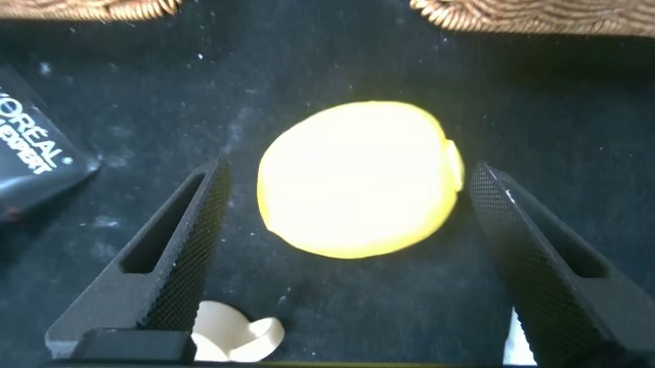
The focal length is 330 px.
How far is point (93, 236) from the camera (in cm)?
18.2
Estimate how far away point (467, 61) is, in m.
0.156
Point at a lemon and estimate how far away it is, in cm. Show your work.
Location: (356, 221)
Edge pixels: (258, 179), (463, 179)
Size in pixels = 463 − 258 = 205 px
Actual size ≈ 7.6 cm
Depth = focal length × actual size ÷ size in pixels = 330 × 7.6 ÷ 205 = 12.2 cm
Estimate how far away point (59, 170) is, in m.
0.173
